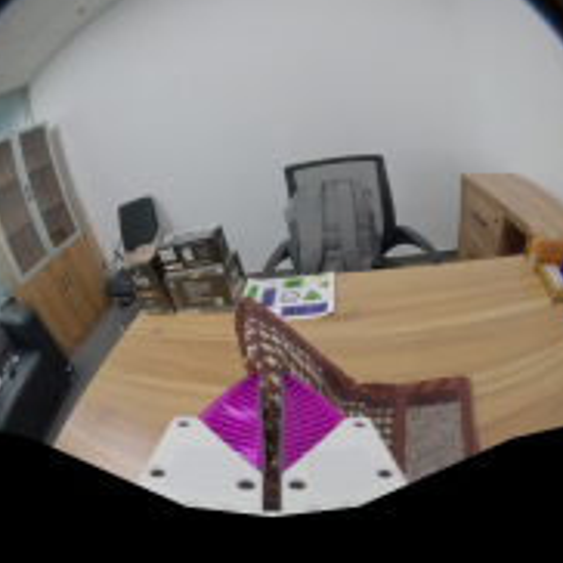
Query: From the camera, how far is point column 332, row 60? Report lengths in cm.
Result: 106.7 centimeters
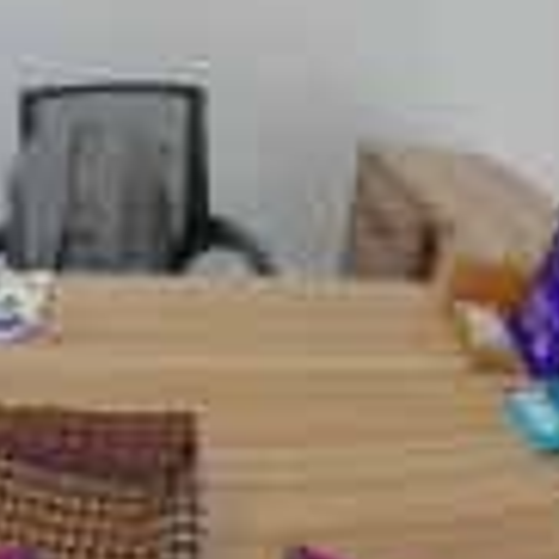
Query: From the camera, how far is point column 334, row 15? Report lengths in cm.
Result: 155.2 centimeters
